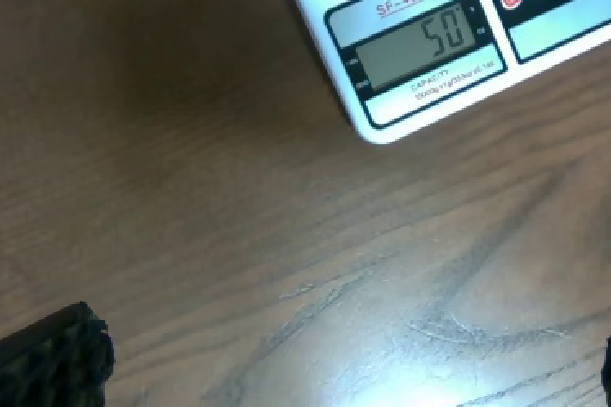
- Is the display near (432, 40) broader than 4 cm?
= no
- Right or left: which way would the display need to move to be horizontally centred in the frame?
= left
